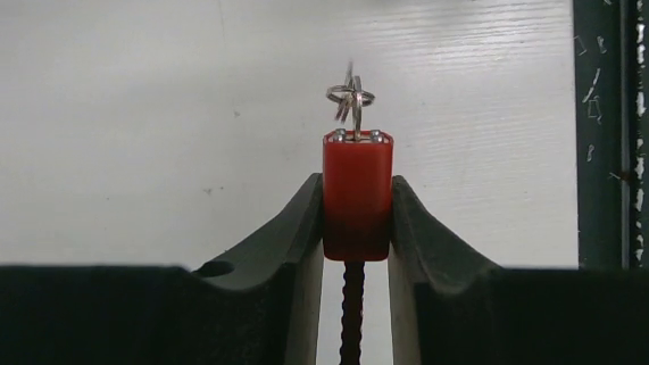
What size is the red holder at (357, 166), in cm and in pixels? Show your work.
Real size ≈ 3.1 cm
Opposite edges: (358, 141), (358, 260)
Size in pixels = 260 − 141 = 119 px
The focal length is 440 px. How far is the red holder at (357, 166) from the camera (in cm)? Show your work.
Depth = focal length × real size / size in pixels = 440 × 3.1 / 119 = 11.5 cm
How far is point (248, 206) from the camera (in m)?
0.321
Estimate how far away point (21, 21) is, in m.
0.301
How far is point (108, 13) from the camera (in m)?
0.300
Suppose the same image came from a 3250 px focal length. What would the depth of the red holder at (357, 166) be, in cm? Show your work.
Depth = focal length × real size / size in pixels = 3250 × 3.1 / 119 = 84.7 cm
